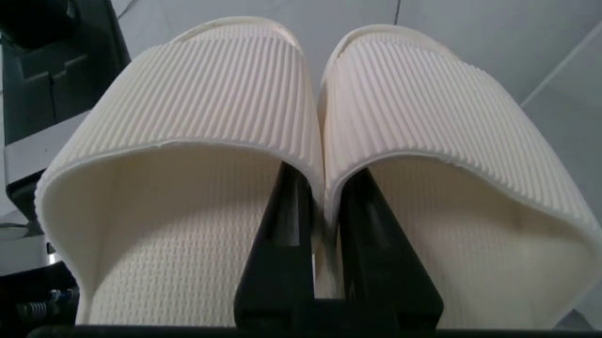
Relative to the camera, pixel (381, 19) sits at a depth of 69.1cm.
